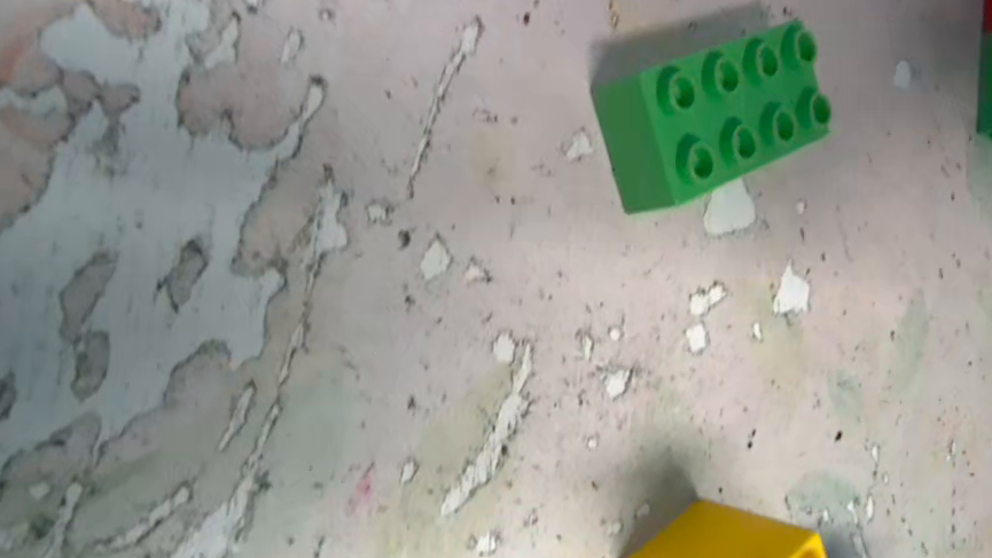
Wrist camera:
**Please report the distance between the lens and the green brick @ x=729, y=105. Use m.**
about 0.195 metres

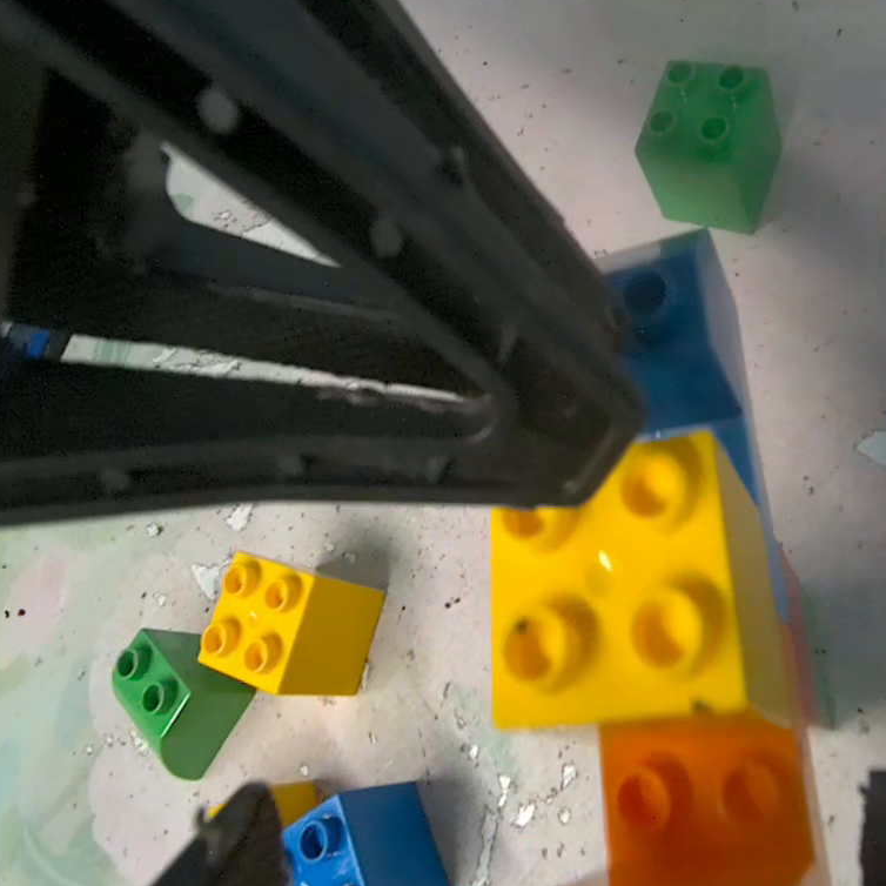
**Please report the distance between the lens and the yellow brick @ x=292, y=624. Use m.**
about 0.228 metres

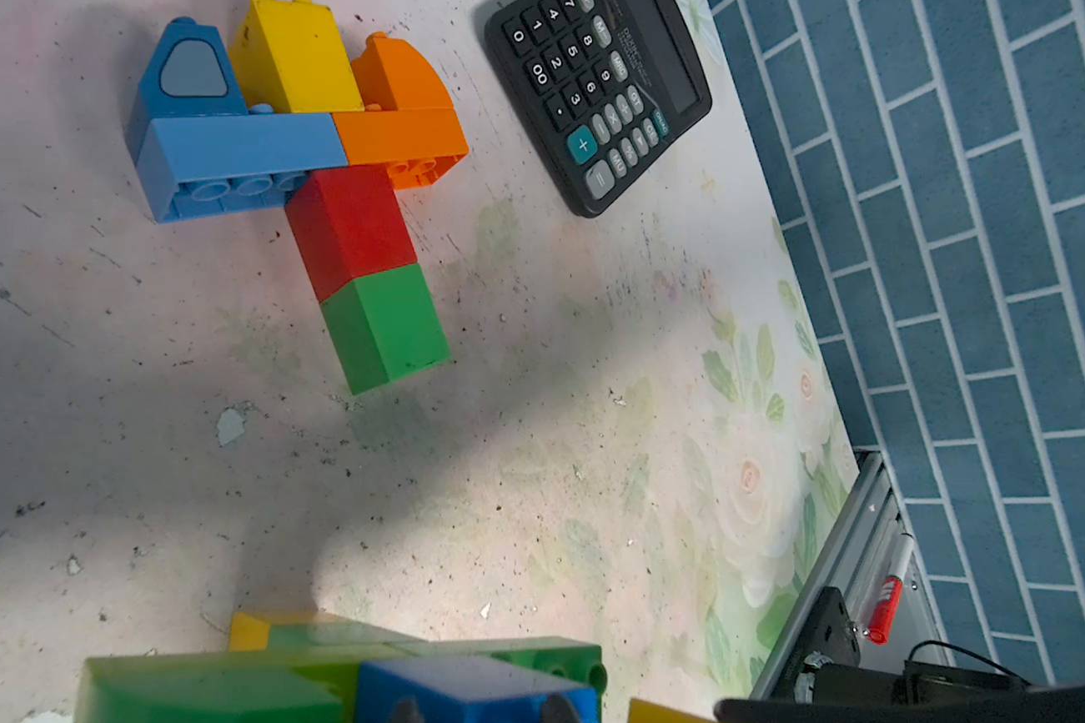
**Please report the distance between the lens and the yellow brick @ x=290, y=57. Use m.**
about 0.201 metres

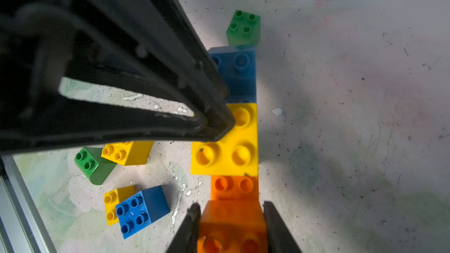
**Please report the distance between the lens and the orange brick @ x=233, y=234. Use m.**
about 0.074 metres

